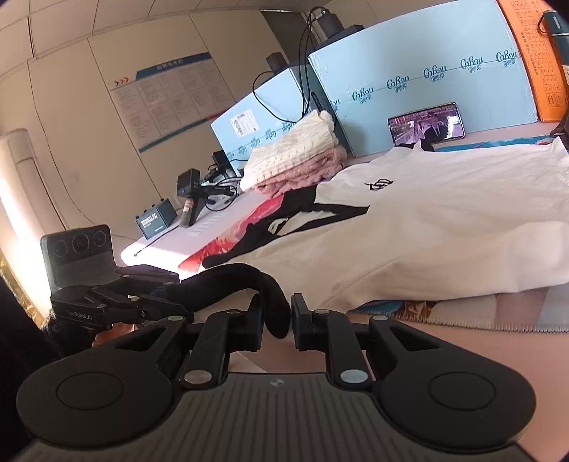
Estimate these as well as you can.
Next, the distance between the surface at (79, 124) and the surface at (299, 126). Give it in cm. ~213.4 cm
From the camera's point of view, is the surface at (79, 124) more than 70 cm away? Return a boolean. true
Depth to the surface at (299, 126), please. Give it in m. ~0.599 m
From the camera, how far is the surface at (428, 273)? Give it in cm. ~17.4 cm
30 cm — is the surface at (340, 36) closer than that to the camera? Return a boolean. false
